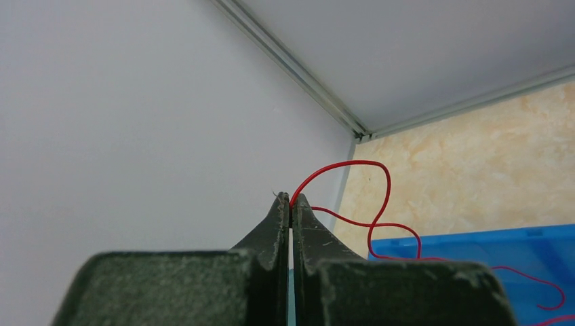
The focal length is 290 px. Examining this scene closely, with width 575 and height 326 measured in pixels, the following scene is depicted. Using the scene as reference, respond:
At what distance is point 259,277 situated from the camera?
4.0cm

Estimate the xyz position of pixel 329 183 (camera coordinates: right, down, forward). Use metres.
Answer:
(0.086, 0.046, 0.674)

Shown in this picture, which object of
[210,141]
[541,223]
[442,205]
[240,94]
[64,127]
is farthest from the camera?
[240,94]

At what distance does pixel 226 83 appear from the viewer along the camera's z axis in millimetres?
553

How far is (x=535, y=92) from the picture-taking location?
0.447 meters

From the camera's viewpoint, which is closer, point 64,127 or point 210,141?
point 64,127

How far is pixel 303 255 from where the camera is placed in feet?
0.245

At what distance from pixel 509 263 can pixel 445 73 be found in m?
0.382

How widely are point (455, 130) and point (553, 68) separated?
17.6 cm

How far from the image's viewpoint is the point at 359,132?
74.8 cm

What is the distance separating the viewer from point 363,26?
0.531 metres

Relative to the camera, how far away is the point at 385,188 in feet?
1.849

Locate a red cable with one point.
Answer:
[388,187]

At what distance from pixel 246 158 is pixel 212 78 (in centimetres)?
15.9

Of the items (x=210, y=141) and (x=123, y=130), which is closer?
(x=123, y=130)

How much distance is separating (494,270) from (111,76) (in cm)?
56.1

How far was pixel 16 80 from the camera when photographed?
36.1 centimetres

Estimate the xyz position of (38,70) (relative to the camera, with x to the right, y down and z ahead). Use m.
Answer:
(-0.329, -0.120, 0.377)
